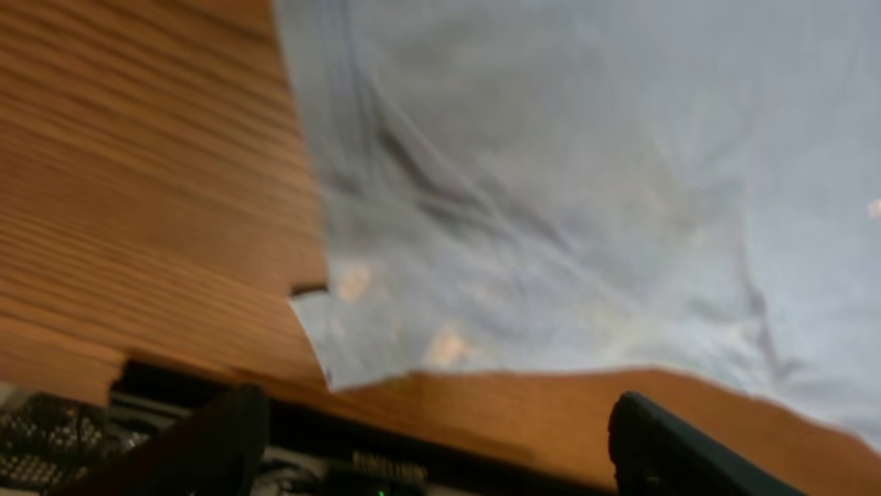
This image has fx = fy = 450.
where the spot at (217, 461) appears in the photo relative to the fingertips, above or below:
Below
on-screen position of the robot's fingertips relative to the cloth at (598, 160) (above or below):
Below
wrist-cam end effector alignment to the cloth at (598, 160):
Right: 5.7cm, then up: 3.0cm
